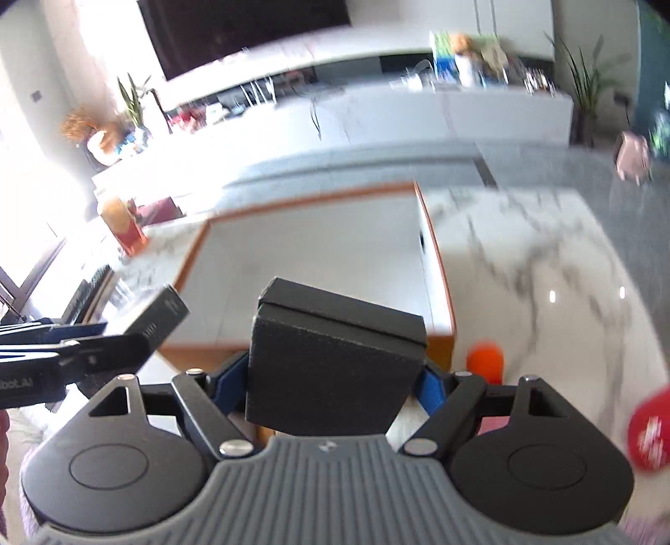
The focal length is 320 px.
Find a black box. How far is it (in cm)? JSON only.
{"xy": [335, 365], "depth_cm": 10.9}
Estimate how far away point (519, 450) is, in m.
0.05
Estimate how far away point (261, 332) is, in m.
0.11
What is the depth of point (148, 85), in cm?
161.4
